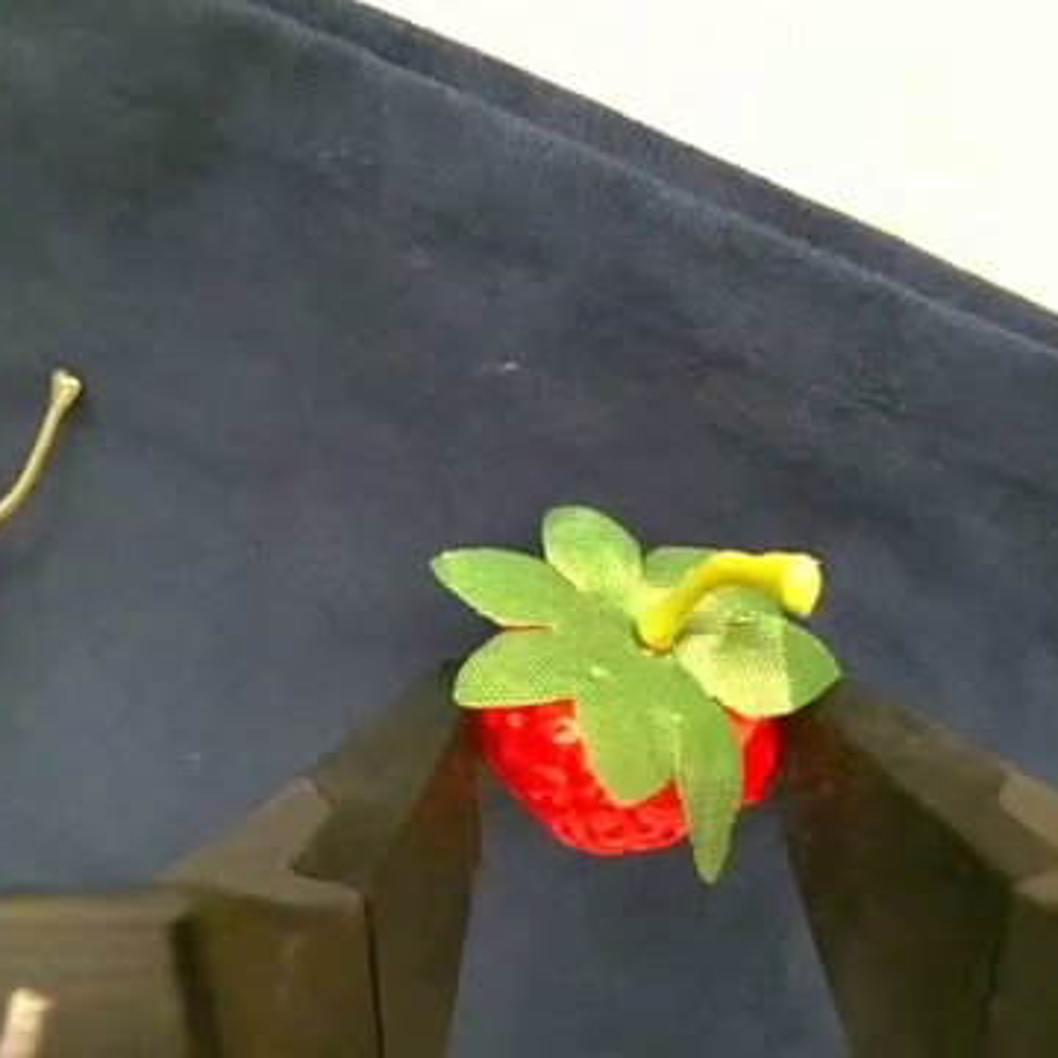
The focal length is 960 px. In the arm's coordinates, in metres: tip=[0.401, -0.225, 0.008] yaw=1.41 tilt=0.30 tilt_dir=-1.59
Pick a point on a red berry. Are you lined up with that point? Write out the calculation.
Red berry: pixel (533, 739)
Spot straight below the gripper: (640, 689)
Error right in the picture ~ -0.007 m
Error up in the picture ~ 0.004 m
Picture right, in the arm's axes = (cos(yaw), sin(yaw)) = (cos(1.41), sin(1.41)) = (0.160, 0.987)
Picture up, in the arm's axes = (-sin(yaw), cos(yaw)) = (-0.987, 0.160)
Move = error right * picture right + error up * picture up = -0.007 * (0.160, 0.987) + 0.004 * (-0.987, 0.160) = (-0.005, -0.006) m
Target = tip + move = (0.401, -0.225) + (-0.005, -0.006) = (0.396, -0.231) m
Length of the move = sqrt((-0.005)**2 + (-0.006)**2) = 0.008 m
Lined up (within 0.02 m)? 0.008 < 0.02, so yes
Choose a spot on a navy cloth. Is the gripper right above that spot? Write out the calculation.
Navy cloth: pixel (427, 310)
Spot straight below the gripper: (640, 689)
Error right in the picture ~ -0.026 m
Error up in the picture ~ 0.041 m
Picture right, in the arm's axes = (cos(yaw), sin(yaw)) = (cos(1.41), sin(1.41)) = (0.160, 0.987)
Picture up, in the arm's axes = (-sin(yaw), cos(yaw)) = (-0.987, 0.160)
Move = error right * picture right + error up * picture up = -0.026 * (0.160, 0.987) + 0.041 * (-0.987, 0.160) = (-0.045, -0.019) m
Target = tip + move = (0.401, -0.225) + (-0.045, -0.019) = (0.356, -0.244) m
Length of the move = sqrt((-0.045)**2 + (-0.019)**2) = 0.049 m
Lined up (within 0.02 m)? 0.049 >= 0.02, so no
